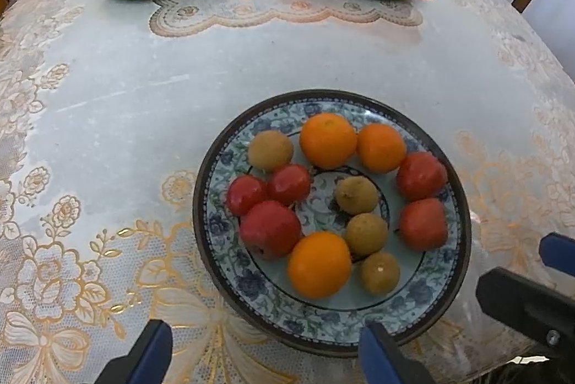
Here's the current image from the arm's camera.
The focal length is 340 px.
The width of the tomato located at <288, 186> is 0.027 meters.
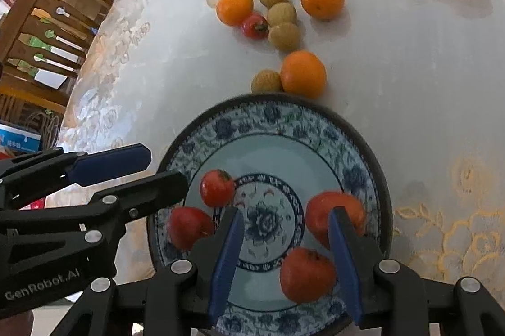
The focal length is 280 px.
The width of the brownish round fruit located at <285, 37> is 0.025 meters.
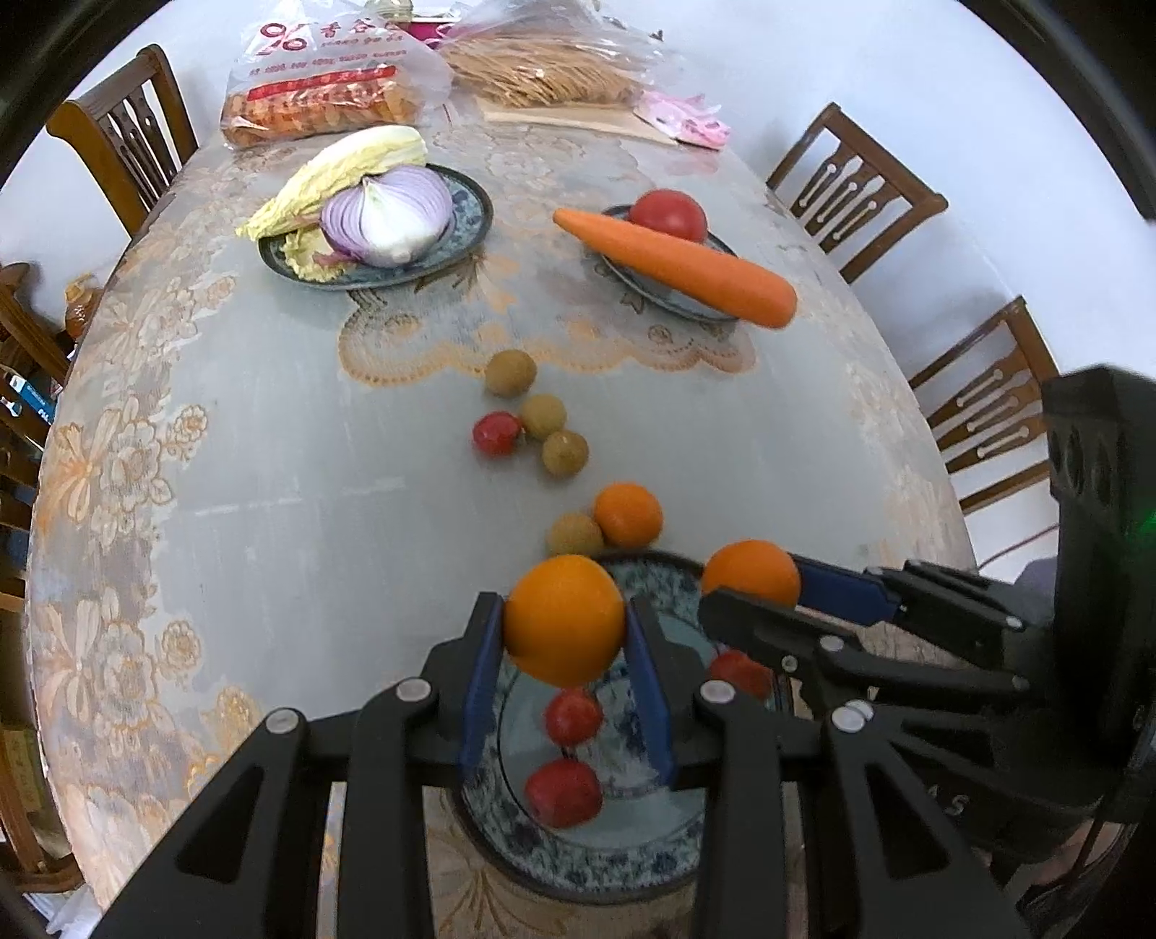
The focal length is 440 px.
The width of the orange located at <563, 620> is 0.032 meters.
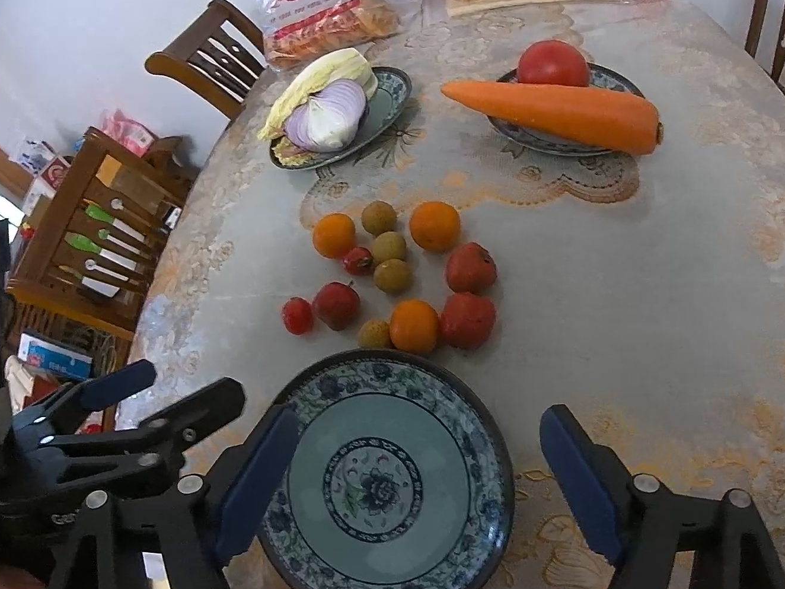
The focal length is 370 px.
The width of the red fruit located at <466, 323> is 0.031 meters.
